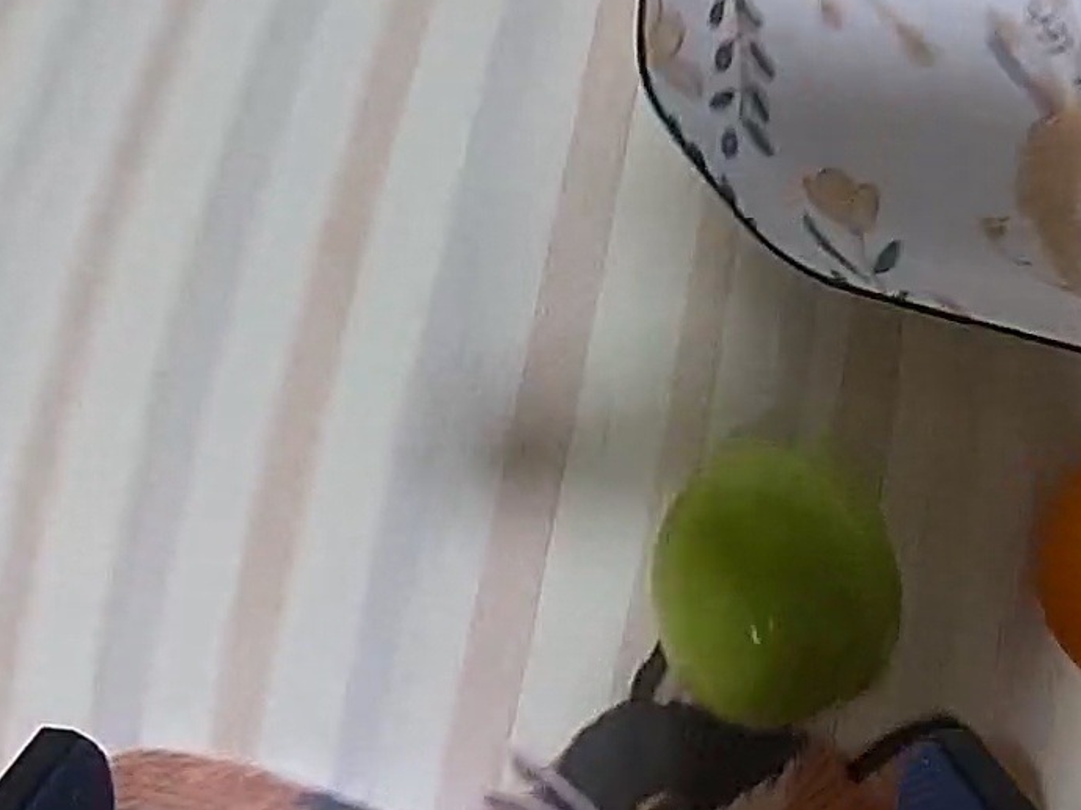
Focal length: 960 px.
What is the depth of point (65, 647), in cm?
25.0
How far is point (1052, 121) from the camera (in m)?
0.231
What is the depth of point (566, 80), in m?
0.257
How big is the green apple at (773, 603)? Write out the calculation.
Real size ≈ 6.1 cm
Opposite edges: (751, 728), (802, 449)
Size in the image = √((802 - 751)² + (728 - 449)²) = 284 px
